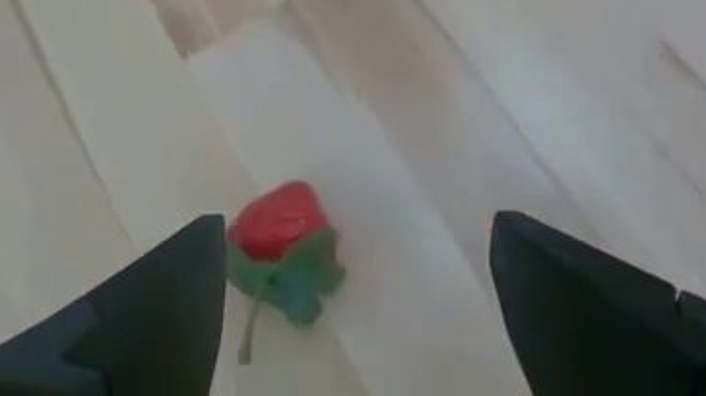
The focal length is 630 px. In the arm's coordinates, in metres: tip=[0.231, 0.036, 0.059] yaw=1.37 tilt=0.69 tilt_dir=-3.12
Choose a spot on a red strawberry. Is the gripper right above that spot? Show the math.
Red strawberry: pixel (284, 214)
Where the gripper would land: (388, 273)
Offset right in the image ≈ -0.025 m
Offset up in the image ≈ 0.013 m
Image right, in the arm's axes = (cos(yaw), sin(yaw)) = (cos(1.37), sin(1.37)) = (0.199, 0.980)
Image up, in the arm's axes = (-sin(yaw), cos(yaw)) = (-0.980, 0.199)
Move = offset right · image right + offset up · image up = -0.025 · (0.199, 0.980) + 0.013 · (-0.980, 0.199) = (-0.018, -0.022) m
Goal = tip + move = (0.231, 0.036) + (-0.018, -0.022) = (0.213, 0.014) m
Distance to move = √((-0.018)² + (-0.022)²) = 0.028 m
Lined up (within 0.02 m)? 0.028 ≥ 0.02, so no
